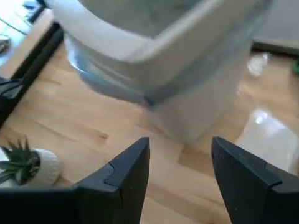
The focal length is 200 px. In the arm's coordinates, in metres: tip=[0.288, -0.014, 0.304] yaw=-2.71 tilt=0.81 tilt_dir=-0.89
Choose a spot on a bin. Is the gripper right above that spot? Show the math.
Bin: at (170, 57)
Where the gripper would land: (211, 186)
Gap right in the image: about -0.012 m
Gap up in the image: about 0.078 m
Image right, in the arm's axes = (cos(yaw), sin(yaw)) = (cos(-2.71), sin(-2.71)) = (-0.908, -0.418)
Image up, in the arm's axes = (-sin(yaw), cos(yaw)) = (0.418, -0.908)
Move = gap right * image right + gap up * image up = -0.012 * (-0.908, -0.418) + 0.078 * (0.418, -0.908) = (0.044, -0.066) m
Target = tip + move = (0.288, -0.014) + (0.044, -0.066) = (0.332, -0.080) m
Length of the move = sqrt(0.044^2 + (-0.066)^2) = 0.079 m
Lined up (within 0.02 m)? 0.079 >= 0.02, so no
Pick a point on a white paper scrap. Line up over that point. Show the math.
White paper scrap: at (269, 140)
Where the gripper would land: (211, 186)
Gap right in the image: about 0.122 m
Gap up in the image: about 0.085 m
Image right, in the arm's axes = (cos(yaw), sin(yaw)) = (cos(-2.71), sin(-2.71)) = (-0.908, -0.418)
Image up, in the arm's axes = (-sin(yaw), cos(yaw)) = (0.418, -0.908)
Move = gap right * image right + gap up * image up = 0.122 * (-0.908, -0.418) + 0.085 * (0.418, -0.908) = (-0.075, -0.128) m
Target = tip + move = (0.288, -0.014) + (-0.075, -0.128) = (0.213, -0.142) m
Length of the move = sqrt((-0.075)^2 + (-0.128)^2) = 0.148 m
Lined up to begin with (within 0.02 m)? 0.148 >= 0.02, so no
